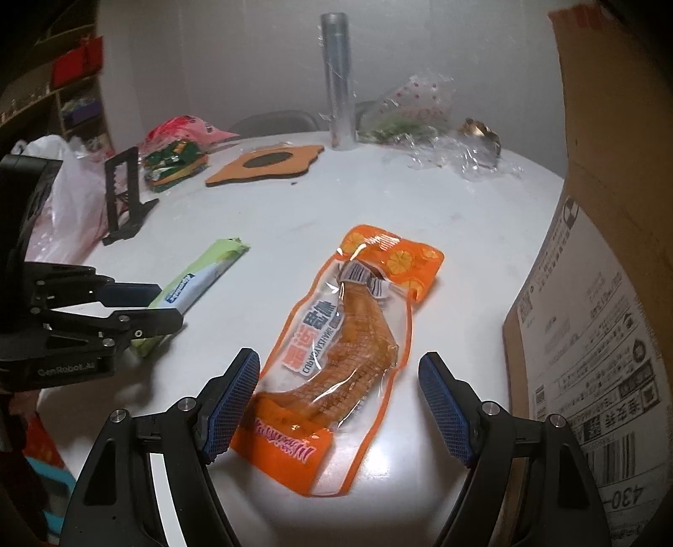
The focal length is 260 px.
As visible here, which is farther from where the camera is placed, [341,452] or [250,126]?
[250,126]

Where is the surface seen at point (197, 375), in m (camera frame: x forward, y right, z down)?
(0.136, -0.085, 0.054)

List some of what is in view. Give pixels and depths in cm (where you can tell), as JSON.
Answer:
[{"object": "cardboard box", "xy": [588, 336]}, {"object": "orange pouch", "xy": [344, 336], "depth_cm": 13.5}]

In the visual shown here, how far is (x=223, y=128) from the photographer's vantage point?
104.9 cm

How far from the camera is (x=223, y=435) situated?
0.072 meters

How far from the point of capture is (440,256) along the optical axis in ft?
0.554

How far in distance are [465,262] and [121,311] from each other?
252mm

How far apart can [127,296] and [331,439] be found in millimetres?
173

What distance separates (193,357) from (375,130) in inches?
20.87

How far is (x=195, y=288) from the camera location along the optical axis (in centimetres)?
18.0

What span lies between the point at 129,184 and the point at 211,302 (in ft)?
0.963

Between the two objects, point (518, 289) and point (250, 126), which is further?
point (250, 126)

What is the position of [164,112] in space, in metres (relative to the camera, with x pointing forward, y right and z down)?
(0.978, -0.971, -0.986)

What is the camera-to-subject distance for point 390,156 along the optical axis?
417 millimetres

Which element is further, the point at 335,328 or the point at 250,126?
the point at 250,126

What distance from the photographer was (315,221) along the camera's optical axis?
10.02 inches

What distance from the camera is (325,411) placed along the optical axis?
10.5cm

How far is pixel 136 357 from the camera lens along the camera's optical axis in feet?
0.471
